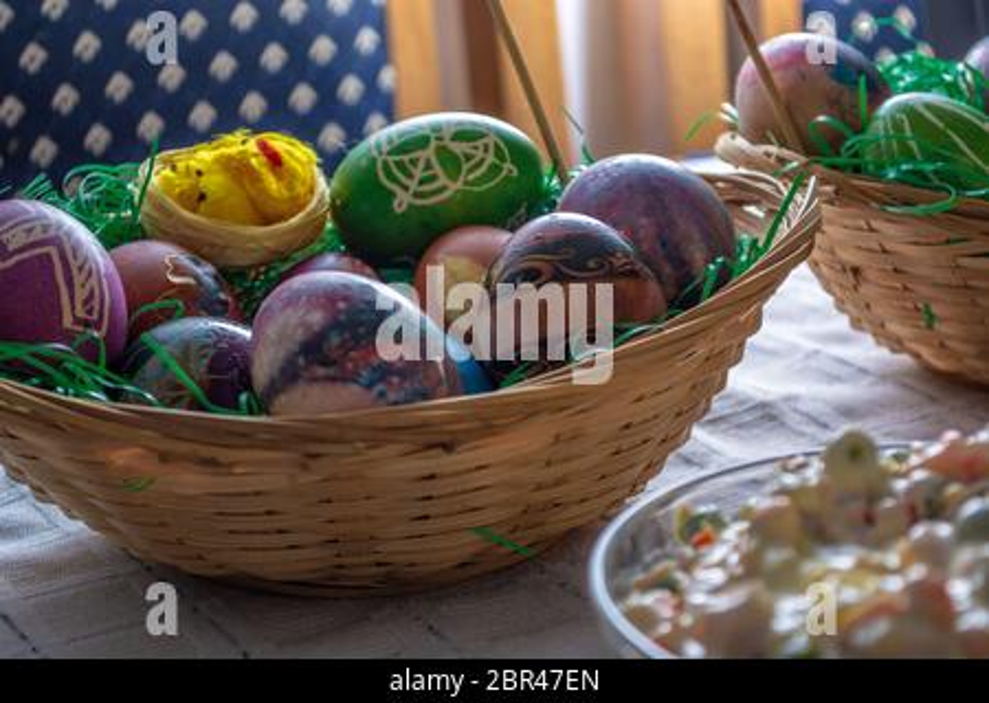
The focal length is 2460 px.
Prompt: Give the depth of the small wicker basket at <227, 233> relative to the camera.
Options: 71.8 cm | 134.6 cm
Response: 71.8 cm

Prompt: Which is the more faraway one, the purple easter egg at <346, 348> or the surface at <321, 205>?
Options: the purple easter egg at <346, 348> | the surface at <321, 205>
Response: the surface at <321, 205>

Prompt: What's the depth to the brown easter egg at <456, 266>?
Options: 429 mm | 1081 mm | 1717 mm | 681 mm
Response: 681 mm

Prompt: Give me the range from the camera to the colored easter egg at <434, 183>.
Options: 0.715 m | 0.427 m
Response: 0.715 m

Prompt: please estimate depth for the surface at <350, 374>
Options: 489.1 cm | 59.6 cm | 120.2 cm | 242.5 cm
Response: 59.6 cm

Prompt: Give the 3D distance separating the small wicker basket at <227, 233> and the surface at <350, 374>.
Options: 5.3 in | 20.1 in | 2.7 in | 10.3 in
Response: 5.3 in

